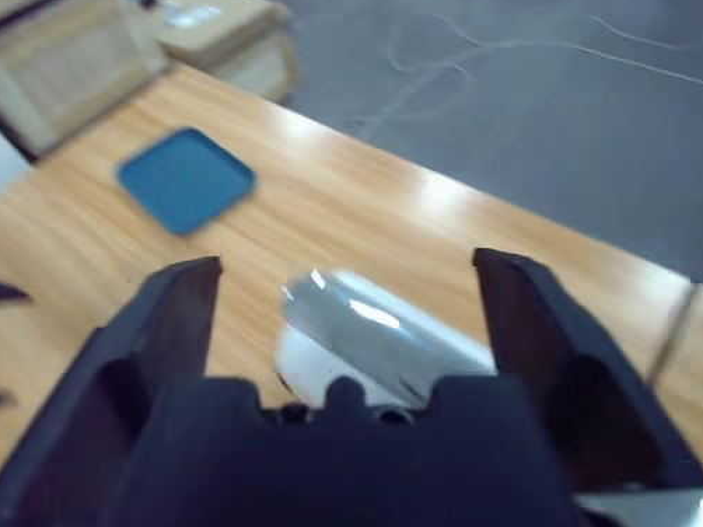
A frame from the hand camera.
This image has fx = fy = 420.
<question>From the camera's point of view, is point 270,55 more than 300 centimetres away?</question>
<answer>no</answer>
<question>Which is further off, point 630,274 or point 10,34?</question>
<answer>point 10,34</answer>
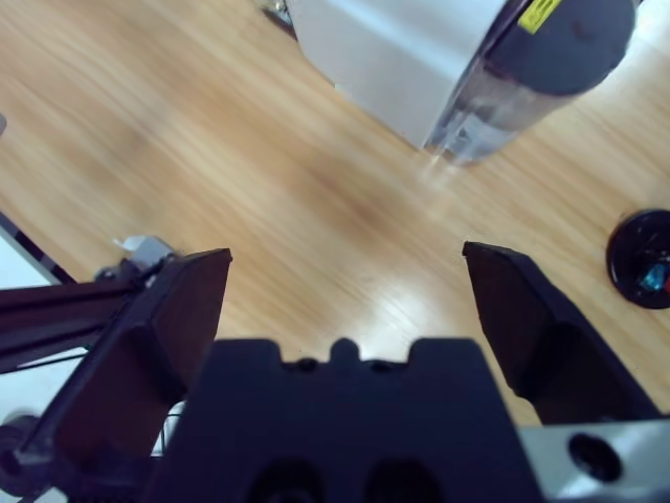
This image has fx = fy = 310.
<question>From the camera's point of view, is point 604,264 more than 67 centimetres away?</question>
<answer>no</answer>
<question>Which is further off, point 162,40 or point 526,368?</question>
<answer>point 162,40</answer>
